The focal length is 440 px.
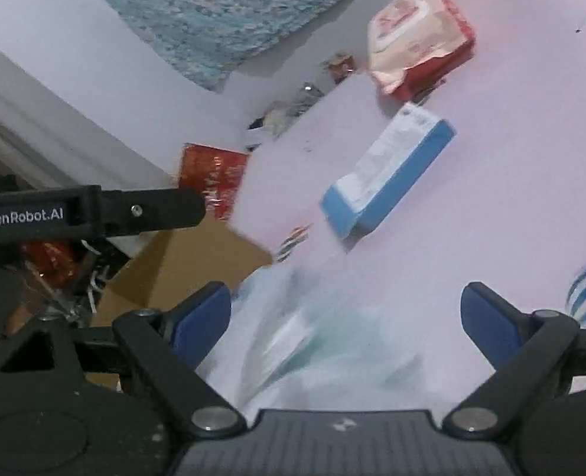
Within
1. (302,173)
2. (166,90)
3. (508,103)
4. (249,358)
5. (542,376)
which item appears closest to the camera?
(542,376)

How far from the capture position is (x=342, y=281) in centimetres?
39.4

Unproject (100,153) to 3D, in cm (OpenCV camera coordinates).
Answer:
(-83.3, -34.2, 175.1)

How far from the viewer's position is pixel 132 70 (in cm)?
190.5

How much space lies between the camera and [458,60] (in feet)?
1.323

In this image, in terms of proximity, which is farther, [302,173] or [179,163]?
[179,163]

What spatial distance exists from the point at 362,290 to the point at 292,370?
0.142m

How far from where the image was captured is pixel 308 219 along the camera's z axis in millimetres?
509

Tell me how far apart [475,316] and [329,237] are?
336 millimetres

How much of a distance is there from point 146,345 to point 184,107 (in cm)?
210.1

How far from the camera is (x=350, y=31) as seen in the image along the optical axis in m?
1.710

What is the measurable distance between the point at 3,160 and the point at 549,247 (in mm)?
2217

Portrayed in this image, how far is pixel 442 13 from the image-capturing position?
0.397m

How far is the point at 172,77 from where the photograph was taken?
6.725 feet

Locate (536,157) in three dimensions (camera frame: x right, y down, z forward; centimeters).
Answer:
(16.8, -5.3, 26.9)

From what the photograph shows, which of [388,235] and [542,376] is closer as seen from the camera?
[542,376]

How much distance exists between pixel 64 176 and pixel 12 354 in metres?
2.002

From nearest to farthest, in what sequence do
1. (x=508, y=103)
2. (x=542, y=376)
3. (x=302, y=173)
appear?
1. (x=542, y=376)
2. (x=508, y=103)
3. (x=302, y=173)

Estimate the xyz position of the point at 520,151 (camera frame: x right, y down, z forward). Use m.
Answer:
(0.164, -0.061, 0.285)

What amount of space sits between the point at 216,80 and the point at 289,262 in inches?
72.19

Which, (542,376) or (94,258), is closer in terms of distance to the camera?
(542,376)

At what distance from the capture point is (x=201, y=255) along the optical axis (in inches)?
18.95

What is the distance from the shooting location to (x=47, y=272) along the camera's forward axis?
244.2 cm
